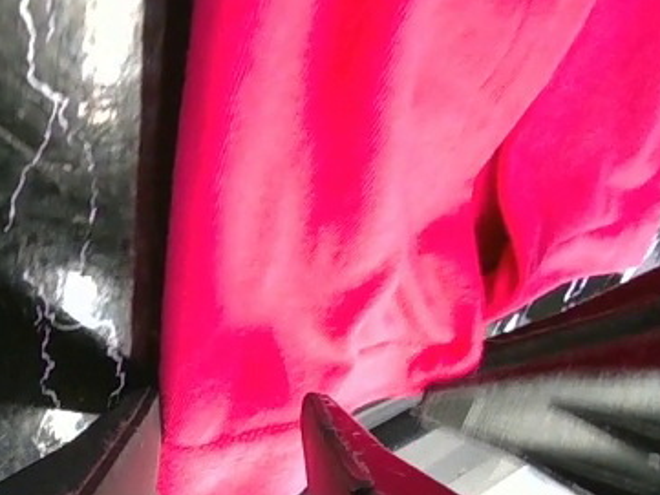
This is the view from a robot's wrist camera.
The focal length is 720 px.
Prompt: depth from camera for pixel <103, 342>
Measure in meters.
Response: 0.124 meters

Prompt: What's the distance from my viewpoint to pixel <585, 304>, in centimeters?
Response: 20.5 centimeters

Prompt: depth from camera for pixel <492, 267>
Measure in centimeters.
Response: 20.6 centimeters

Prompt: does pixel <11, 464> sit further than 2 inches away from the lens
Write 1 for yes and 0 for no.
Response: 1

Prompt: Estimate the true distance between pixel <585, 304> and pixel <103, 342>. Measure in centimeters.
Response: 13.7 centimeters

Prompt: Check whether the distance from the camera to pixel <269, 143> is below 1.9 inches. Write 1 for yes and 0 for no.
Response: 0

